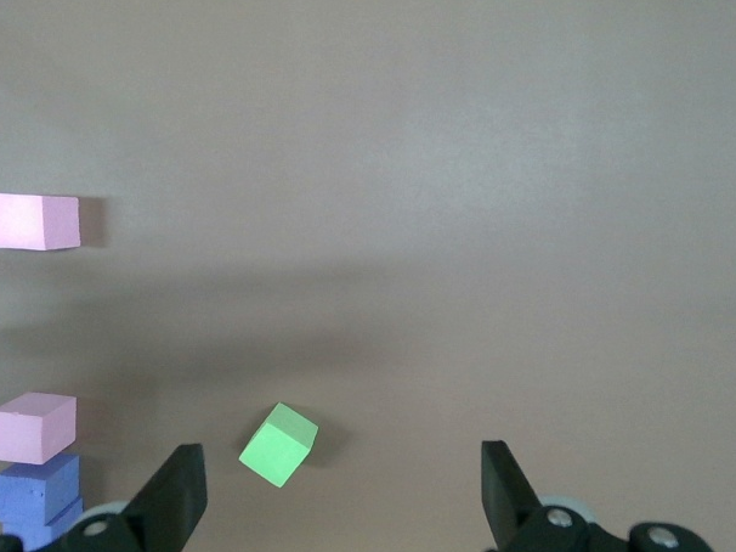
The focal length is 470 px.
Relative to the camera, the point at <151, 423> sits at a depth of 60.1 cm.
The camera sees the point at <664, 38> at a depth of 50.3 cm.
From where the picture was taken, the point at <650, 4> is about 50.0 cm away.
The camera is separated from the point at <106, 454> by 61.1 cm.
The point at <638, 274> appears at a camera distance of 54.0 cm.
As the crow flies, the point at <664, 38> to the point at <650, 4> is 4.0 cm.
The distance from the camera to the point at <113, 231> is 56.9 cm.
